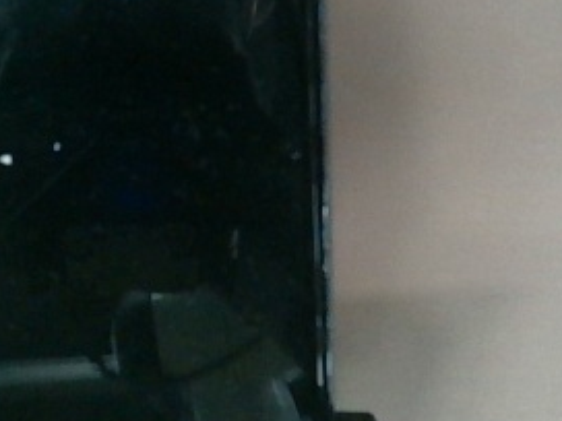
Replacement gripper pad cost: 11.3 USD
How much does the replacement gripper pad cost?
11.3 USD
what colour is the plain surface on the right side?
It's beige.
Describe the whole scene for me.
A dark, glossy panel fills the left side, with dim reflections and a couple of small bright spots on it. To the right of its straight vertical edge is a plain beige surface with soft shadows. The image is blurry and fairly dim.
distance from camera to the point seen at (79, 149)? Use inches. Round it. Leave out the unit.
4
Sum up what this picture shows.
It's a blurry close view of a shiny black panel with faint reflections, next to a plain beige surface.
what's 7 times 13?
7 times 13 is 91.
